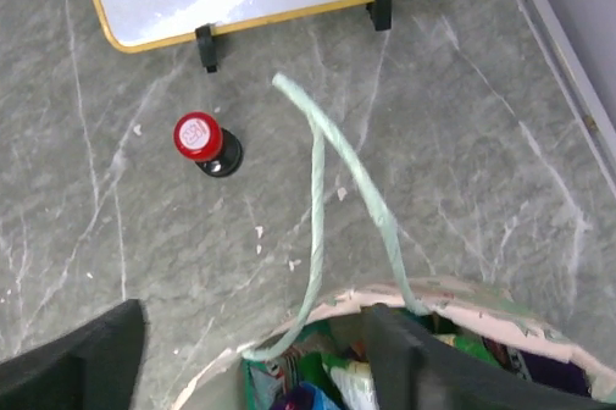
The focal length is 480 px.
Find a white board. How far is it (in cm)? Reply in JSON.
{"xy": [151, 5], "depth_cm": 39.2}
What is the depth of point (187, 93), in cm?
43.1
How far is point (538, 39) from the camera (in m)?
0.392
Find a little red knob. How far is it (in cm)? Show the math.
Pixel: (209, 145)
Edges: (194, 161), (221, 128)
Apparent size = sqrt((221 - 194)^2 + (161 - 128)^2) = 43 px
Real size: about 3.2 cm
Depth = focal length * real size / apparent size = 480 * 3.2 / 43 = 35.7 cm
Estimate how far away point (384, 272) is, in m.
0.404
